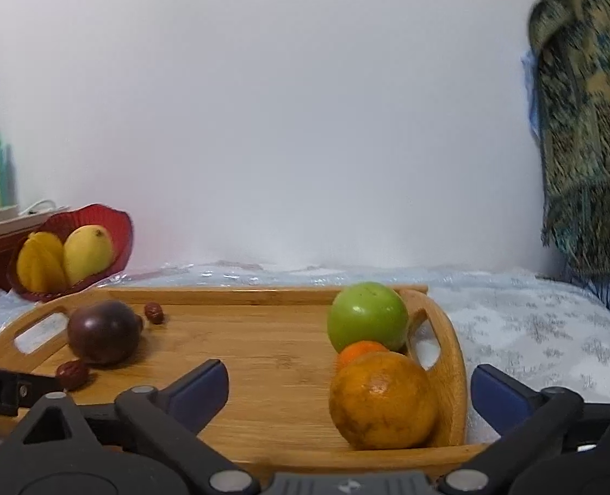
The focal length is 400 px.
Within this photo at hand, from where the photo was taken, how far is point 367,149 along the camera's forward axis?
2.248 feet

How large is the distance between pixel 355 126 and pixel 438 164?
0.526ft

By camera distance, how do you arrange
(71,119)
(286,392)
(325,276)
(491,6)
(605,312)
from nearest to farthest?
(286,392)
(605,312)
(325,276)
(491,6)
(71,119)

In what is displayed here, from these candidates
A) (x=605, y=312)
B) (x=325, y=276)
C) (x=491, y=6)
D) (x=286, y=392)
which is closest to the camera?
(x=286, y=392)

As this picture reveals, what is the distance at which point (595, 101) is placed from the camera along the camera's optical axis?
497 mm

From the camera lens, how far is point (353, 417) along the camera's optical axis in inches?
6.69

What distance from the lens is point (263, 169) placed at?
71.3 cm

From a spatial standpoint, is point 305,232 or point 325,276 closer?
point 325,276

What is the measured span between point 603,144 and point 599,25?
23.1cm

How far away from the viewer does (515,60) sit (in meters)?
0.62

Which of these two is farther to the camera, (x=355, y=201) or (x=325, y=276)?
(x=355, y=201)

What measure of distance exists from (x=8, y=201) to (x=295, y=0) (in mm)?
771

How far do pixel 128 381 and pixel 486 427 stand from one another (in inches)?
9.66

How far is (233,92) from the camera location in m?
0.69

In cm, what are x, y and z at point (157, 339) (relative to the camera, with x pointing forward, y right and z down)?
(33.9, -13.3, 8.0)

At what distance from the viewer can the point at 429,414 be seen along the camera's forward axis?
16.9 cm

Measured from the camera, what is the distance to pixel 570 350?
28.4 cm

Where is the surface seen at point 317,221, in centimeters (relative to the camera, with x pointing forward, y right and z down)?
(72.0, 2.1, -4.6)

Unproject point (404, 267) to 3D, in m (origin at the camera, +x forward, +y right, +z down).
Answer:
(0.714, 0.178, 0.035)

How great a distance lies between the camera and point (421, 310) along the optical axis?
1.029 feet

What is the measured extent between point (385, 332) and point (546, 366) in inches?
5.41

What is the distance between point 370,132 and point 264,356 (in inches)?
19.33

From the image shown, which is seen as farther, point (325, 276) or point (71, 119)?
point (71, 119)
